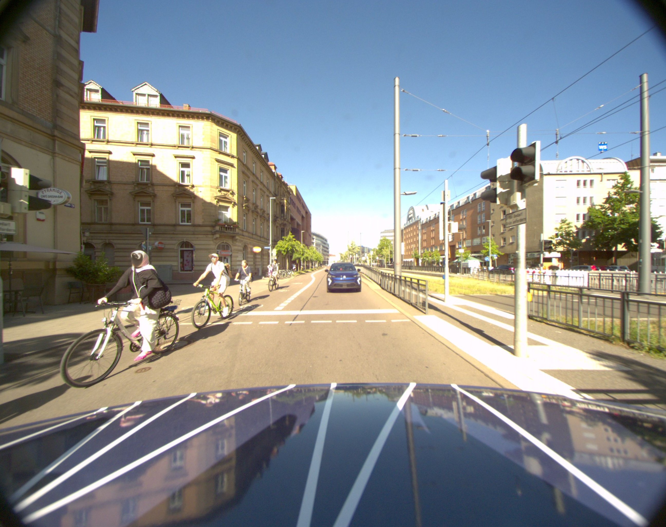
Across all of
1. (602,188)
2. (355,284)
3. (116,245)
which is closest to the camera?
(355,284)

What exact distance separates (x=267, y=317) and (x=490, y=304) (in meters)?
8.31

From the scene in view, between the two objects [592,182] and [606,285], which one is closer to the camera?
[606,285]

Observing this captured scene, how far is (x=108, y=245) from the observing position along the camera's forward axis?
2163 centimetres

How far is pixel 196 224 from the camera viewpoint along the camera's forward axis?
22.4 metres

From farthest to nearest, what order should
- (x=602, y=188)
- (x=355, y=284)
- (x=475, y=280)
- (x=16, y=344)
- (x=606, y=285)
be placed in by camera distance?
(x=602, y=188) > (x=475, y=280) > (x=606, y=285) > (x=355, y=284) > (x=16, y=344)

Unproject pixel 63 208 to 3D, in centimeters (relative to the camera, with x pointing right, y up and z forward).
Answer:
(-983, 209, 850)

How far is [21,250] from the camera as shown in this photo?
23.7 ft

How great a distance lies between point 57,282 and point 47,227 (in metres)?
2.28

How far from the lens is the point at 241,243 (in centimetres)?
2532

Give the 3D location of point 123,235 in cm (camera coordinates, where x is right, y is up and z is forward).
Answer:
(-1930, 276, 2144)

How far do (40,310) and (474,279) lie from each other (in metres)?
23.7

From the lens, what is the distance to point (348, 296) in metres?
11.5

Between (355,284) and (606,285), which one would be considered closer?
(355,284)

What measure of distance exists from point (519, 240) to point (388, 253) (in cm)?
2898

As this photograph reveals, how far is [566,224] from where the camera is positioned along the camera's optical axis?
31015 millimetres

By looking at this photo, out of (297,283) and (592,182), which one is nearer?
(297,283)

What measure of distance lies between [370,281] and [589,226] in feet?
135

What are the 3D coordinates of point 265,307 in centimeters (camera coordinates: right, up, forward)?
(-263, -160, 895)

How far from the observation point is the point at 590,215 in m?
33.9

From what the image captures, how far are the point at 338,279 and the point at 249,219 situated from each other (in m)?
20.3

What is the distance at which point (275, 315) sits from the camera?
7707mm

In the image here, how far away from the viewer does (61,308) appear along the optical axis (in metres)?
8.60
